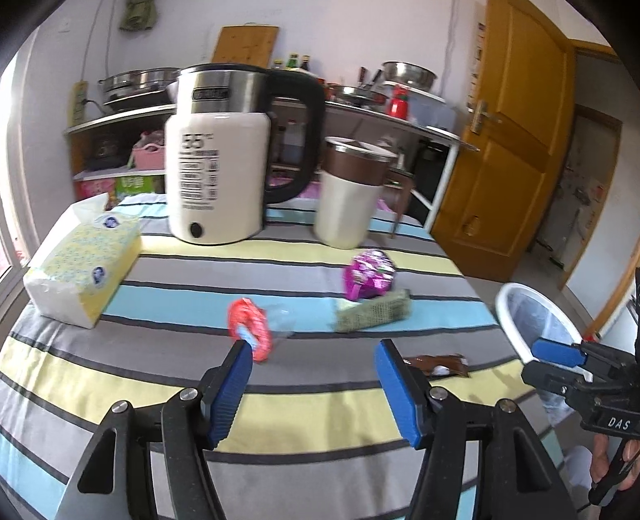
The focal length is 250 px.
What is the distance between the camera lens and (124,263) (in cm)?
20.6

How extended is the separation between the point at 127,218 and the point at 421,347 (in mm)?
344

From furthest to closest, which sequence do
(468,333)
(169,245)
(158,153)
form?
(158,153) → (169,245) → (468,333)

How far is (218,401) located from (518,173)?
61.63 inches

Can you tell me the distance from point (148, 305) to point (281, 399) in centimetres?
15.2

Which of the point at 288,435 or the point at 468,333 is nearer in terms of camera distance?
the point at 288,435

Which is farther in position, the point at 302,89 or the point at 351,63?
the point at 351,63

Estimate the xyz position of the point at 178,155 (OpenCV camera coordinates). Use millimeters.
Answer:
(-157, -120, 232)

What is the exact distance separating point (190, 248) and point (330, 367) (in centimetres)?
21.7

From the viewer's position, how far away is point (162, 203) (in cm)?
36.6

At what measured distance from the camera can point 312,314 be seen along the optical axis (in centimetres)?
22.9

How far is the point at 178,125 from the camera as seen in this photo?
0.216 meters

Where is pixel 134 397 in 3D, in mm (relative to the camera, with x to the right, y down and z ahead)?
(-132, 95, 121)

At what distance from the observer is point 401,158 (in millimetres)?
1151

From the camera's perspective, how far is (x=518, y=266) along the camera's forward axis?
1.777m

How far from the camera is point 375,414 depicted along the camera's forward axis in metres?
0.153

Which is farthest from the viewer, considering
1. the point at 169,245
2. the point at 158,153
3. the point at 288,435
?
the point at 158,153

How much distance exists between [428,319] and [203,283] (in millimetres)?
239

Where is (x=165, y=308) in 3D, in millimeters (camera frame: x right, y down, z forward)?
(-142, 42, 195)

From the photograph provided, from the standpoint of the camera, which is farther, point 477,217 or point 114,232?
point 477,217

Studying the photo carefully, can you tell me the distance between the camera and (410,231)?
43.7 cm

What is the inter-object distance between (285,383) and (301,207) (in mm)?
321

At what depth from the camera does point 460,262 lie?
1.316 m
